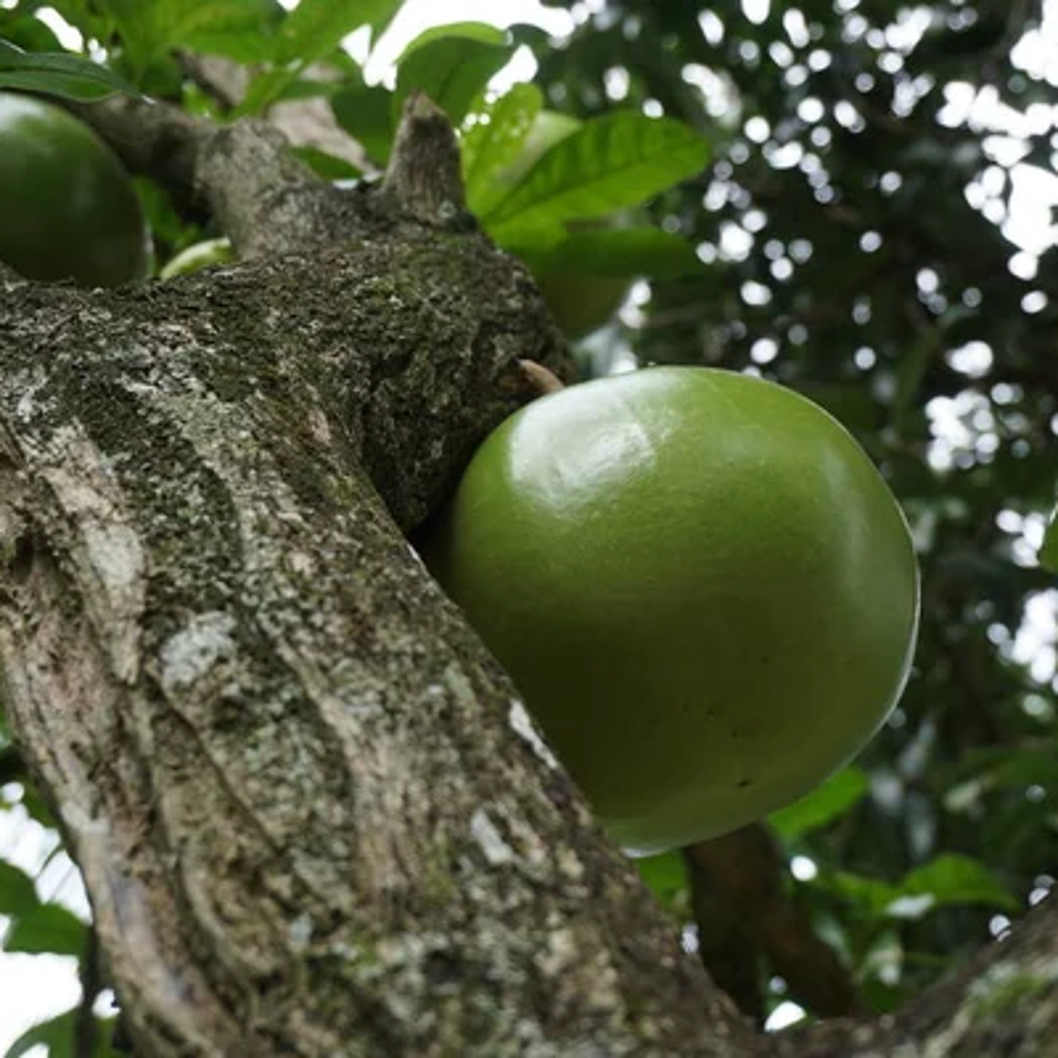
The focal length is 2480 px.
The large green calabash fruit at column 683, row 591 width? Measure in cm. 17.8 cm
